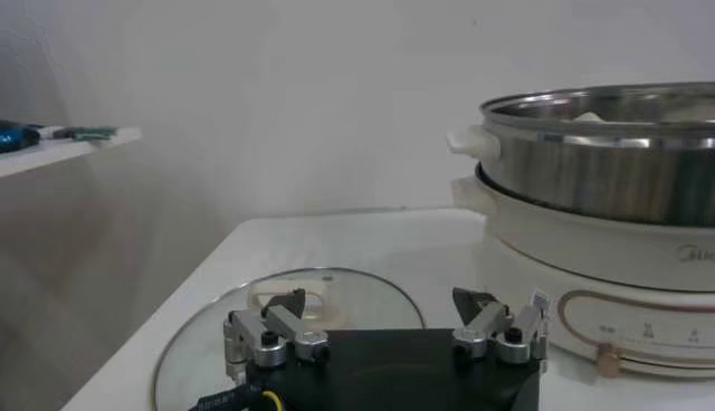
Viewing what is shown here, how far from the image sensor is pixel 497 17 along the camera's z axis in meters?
0.595

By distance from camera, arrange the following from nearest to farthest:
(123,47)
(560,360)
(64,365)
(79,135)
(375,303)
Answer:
(560,360), (375,303), (79,135), (123,47), (64,365)

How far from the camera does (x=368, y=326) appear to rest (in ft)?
1.333

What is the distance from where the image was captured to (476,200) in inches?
15.06

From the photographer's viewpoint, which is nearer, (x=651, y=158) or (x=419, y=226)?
(x=651, y=158)

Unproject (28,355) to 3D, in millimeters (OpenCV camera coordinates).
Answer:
(-893, 393, 977)

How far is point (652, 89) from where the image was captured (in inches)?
17.45

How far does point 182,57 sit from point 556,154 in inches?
25.78

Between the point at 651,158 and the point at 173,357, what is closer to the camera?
the point at 651,158

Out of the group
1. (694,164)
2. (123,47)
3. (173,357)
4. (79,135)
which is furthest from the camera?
(123,47)

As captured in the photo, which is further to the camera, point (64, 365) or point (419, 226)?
point (64, 365)

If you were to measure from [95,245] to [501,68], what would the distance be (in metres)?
0.928

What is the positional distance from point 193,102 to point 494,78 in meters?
0.552

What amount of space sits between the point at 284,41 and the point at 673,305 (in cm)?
63.5

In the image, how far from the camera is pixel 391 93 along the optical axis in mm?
655

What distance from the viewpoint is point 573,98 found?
0.463 metres

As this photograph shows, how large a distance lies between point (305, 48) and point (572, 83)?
0.464 metres

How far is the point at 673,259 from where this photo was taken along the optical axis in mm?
262

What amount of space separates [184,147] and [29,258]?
51.2cm

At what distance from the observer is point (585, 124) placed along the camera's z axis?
0.867 ft

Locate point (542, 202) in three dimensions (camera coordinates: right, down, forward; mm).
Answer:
(153, -5, 309)

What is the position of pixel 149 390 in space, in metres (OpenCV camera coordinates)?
(-0.203, 0.173, 0.348)

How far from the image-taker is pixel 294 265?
55.6cm
